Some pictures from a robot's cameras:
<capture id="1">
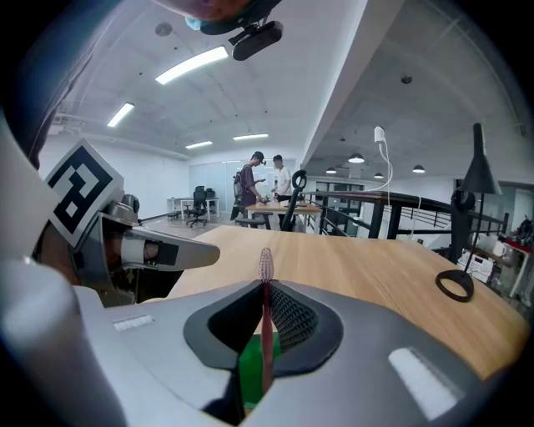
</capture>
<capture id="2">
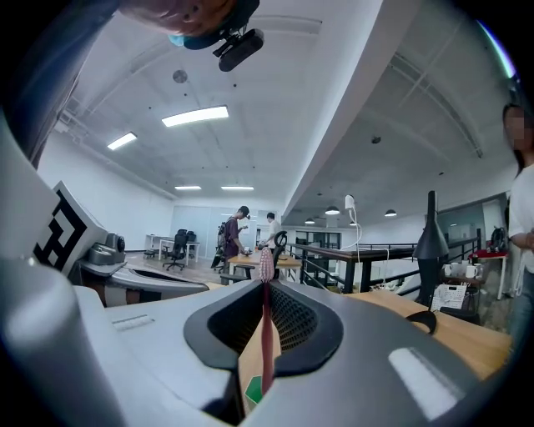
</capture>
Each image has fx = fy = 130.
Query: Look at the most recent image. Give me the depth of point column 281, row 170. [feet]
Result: 13.2
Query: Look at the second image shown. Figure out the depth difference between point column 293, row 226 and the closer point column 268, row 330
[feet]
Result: 18.1
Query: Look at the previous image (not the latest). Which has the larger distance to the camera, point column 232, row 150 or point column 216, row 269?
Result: point column 232, row 150
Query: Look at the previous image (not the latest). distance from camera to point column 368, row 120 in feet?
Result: 7.7
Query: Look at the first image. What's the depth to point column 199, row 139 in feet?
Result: 15.1
